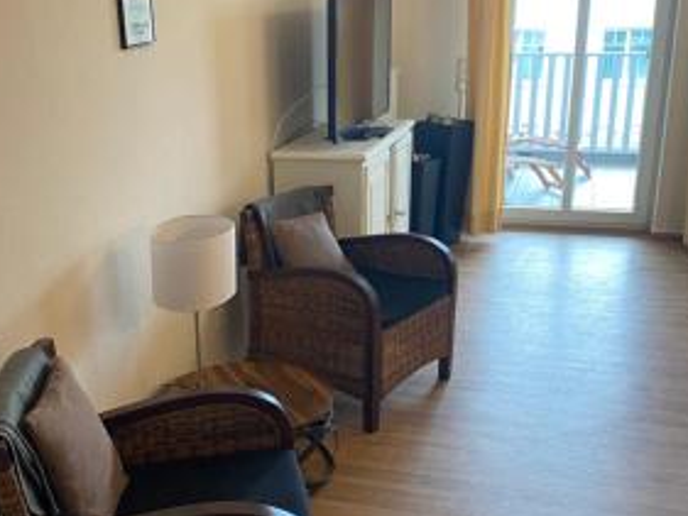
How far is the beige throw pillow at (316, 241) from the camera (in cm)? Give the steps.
Endpoints: (273, 223), (350, 268)
True size ≈ 35.4 cm
Size in the image = √((350 − 273)² + (268 − 223)²) = 89 px
Focal length ≈ 860 px
Depth = focal length × true size / size in the image = 860 × 35.4 / 89 = 342.1 cm
